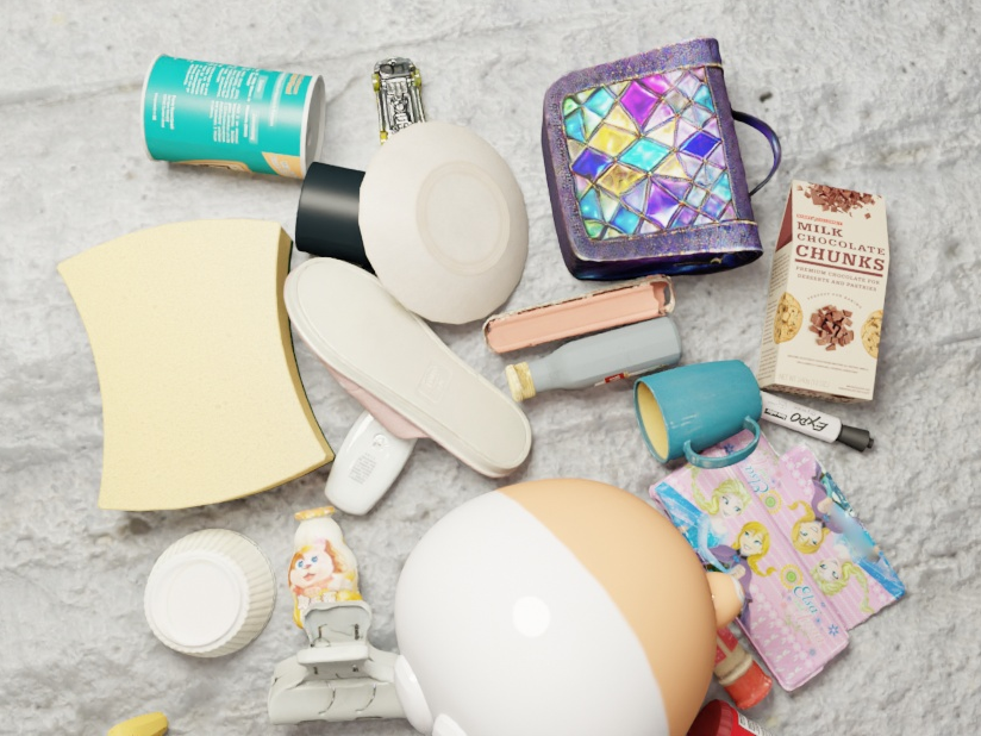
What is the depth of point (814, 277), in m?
1.03
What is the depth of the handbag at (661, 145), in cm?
103.5
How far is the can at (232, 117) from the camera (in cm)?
101.3
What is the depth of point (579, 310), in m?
1.00
